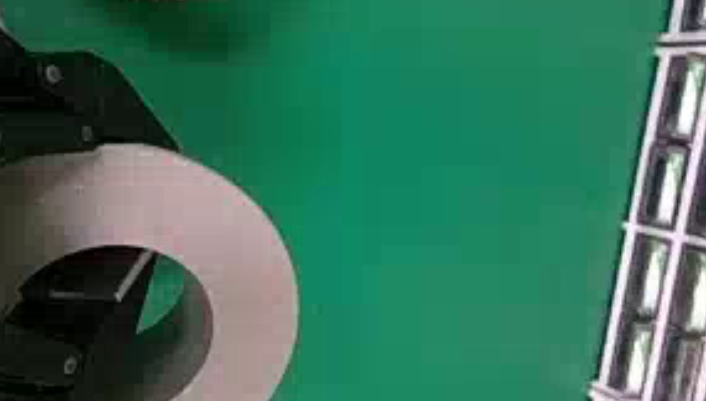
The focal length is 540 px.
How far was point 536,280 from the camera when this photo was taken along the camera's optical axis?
40.9 cm

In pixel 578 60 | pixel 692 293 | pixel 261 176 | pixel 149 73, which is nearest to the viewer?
pixel 149 73

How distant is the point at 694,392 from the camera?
0.427m

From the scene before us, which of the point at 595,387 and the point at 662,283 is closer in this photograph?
the point at 662,283

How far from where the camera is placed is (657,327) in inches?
17.84

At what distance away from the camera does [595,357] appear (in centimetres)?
49.4

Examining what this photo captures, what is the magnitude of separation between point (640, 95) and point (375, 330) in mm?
332

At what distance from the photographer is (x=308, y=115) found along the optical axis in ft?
0.877

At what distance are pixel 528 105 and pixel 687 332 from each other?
0.253m

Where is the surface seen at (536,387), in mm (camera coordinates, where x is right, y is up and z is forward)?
(155, -158, 438)

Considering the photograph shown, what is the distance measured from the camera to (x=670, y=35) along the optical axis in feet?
1.504

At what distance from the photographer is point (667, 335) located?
1.466ft

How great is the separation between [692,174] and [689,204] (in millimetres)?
26

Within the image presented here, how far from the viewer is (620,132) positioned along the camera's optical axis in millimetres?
450

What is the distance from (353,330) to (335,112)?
12.3 centimetres

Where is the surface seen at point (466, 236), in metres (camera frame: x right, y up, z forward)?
(0.076, -0.024, 0.351)

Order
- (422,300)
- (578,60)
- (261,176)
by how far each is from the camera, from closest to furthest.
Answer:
(261,176) → (422,300) → (578,60)

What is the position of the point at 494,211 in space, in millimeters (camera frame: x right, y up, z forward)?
(98, -8, 364)

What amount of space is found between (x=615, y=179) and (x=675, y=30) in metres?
0.144

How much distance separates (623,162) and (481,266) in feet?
0.643

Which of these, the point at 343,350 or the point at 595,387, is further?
the point at 595,387

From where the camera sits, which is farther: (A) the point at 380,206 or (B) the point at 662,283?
(B) the point at 662,283

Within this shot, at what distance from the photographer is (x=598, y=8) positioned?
39.8cm
